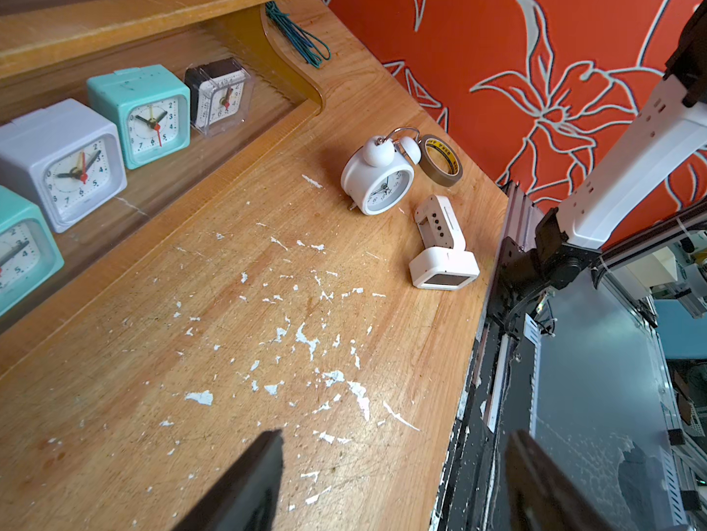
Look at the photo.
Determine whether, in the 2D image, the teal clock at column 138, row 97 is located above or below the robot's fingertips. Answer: Above.
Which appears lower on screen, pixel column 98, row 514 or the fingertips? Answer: Pixel column 98, row 514.
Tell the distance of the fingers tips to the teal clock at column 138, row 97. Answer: About 0.288 m.
